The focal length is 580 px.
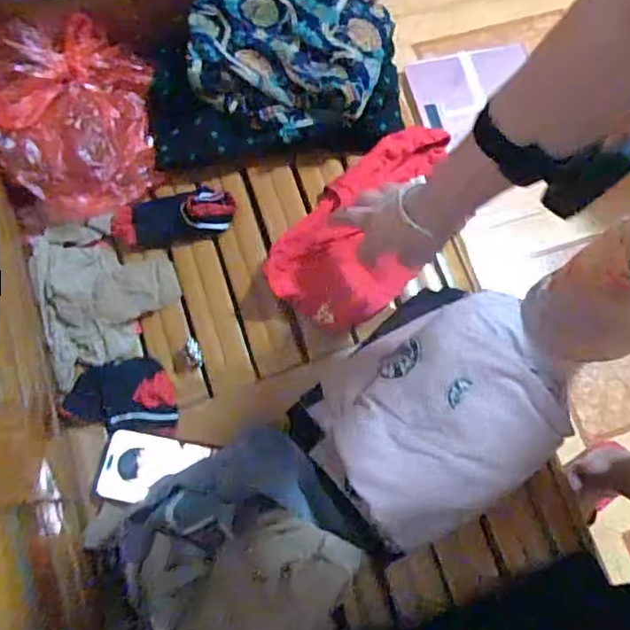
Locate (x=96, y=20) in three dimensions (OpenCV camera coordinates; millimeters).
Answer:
(-269, -362, 706)

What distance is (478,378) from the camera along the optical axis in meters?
0.571

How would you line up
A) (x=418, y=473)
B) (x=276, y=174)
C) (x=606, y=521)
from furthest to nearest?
(x=606, y=521) → (x=276, y=174) → (x=418, y=473)

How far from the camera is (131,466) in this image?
0.643 meters

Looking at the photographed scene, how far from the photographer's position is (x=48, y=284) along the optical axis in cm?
68.1

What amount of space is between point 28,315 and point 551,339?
2.191ft

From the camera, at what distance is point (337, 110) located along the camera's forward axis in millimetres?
663

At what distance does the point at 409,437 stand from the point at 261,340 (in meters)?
0.207

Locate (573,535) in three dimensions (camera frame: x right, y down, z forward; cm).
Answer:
(27.5, 23.4, 61.1)

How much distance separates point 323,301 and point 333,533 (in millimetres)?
248

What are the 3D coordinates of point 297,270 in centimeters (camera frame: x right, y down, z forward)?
(-2.0, -5.1, 65.5)

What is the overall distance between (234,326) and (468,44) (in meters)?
0.805

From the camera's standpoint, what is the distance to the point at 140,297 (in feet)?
2.299

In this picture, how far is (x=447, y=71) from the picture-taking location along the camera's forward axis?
1.112 meters

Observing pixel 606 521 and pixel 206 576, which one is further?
pixel 606 521

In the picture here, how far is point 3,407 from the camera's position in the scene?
2.077ft

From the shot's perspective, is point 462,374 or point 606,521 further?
point 606,521

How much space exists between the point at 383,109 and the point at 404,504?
1.478 ft

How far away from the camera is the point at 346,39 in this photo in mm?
663

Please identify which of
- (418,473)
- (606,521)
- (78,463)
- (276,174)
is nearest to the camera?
(418,473)

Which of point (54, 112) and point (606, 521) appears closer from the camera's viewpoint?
point (54, 112)

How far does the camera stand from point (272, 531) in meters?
0.578

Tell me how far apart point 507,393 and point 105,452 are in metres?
0.438
